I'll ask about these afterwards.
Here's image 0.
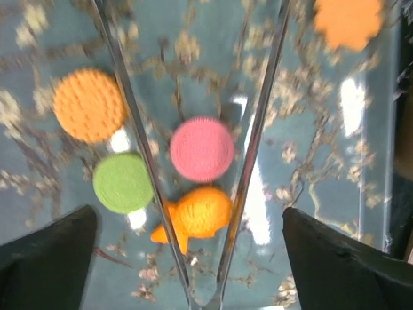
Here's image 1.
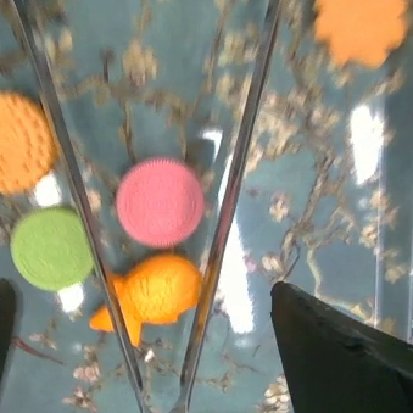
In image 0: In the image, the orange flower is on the right.
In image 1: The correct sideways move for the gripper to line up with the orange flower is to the right.
